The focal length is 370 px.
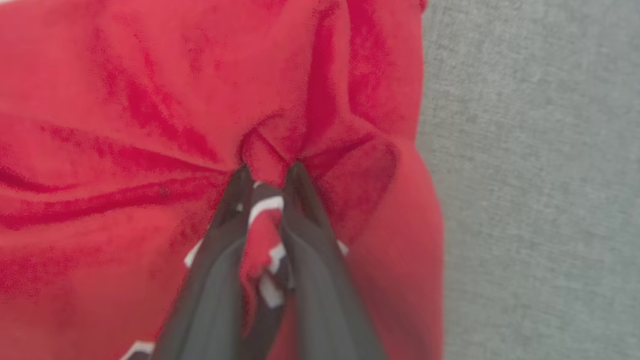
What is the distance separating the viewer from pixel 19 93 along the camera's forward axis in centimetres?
8.5

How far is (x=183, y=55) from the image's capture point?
93mm

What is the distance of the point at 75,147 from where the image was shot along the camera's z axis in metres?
0.097

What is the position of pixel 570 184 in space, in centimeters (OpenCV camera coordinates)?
(8.3, 0.1, 12.7)

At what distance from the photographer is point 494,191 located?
126 millimetres

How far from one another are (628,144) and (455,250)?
7.0cm

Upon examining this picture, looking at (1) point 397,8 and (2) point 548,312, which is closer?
(1) point 397,8

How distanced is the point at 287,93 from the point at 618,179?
11.6cm

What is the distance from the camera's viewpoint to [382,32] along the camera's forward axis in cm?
9.8

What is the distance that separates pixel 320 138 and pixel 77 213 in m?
0.074

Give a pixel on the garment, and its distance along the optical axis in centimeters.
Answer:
(109,110), 9.2 centimeters

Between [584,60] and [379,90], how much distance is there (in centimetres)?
7.9

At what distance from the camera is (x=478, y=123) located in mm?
124

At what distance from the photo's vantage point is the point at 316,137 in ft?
0.340

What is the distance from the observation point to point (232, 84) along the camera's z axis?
3.76 inches

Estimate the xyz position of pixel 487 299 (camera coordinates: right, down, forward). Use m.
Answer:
(0.054, 0.039, 0.128)

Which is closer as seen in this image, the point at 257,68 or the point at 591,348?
the point at 257,68

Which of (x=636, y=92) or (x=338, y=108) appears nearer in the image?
(x=338, y=108)
